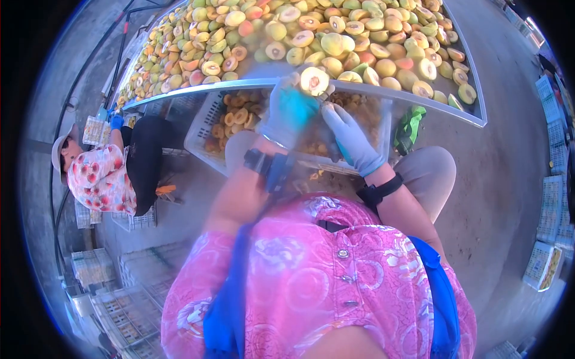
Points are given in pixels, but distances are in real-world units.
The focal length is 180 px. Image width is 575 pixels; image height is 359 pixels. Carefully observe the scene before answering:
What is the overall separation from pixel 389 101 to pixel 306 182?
0.47 metres

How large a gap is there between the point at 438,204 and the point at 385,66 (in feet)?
1.20

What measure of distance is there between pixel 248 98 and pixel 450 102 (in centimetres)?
76.4

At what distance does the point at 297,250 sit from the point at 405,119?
551mm

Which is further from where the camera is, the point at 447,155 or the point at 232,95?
the point at 232,95

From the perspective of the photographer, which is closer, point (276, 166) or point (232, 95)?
point (276, 166)

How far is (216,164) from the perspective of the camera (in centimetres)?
64.7

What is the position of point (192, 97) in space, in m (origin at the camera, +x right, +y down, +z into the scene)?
(-0.691, -0.540, 0.913)

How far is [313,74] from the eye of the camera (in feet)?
1.02

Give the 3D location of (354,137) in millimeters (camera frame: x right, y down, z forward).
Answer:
(90, -80, 306)

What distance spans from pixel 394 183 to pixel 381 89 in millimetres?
230

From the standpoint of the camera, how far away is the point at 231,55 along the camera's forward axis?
47.6cm

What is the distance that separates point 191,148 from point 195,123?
113mm

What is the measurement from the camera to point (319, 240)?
8.98 inches

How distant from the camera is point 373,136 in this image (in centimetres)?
60.7

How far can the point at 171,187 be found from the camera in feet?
3.25

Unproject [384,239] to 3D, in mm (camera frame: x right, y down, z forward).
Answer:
(110, 76, 223)

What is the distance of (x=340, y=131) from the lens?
30.4 cm

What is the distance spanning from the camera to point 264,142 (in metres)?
0.32

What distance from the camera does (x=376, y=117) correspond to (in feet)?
2.04
